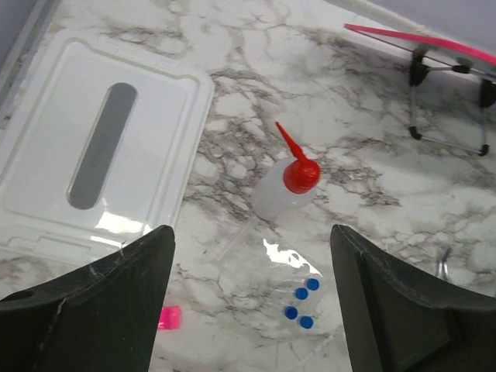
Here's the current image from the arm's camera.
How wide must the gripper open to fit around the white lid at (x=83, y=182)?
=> 21.4 cm
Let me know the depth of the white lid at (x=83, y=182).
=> 39.1 cm
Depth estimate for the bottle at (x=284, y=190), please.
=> 35.5 cm
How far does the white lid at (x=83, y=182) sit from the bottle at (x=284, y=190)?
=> 23.7 cm
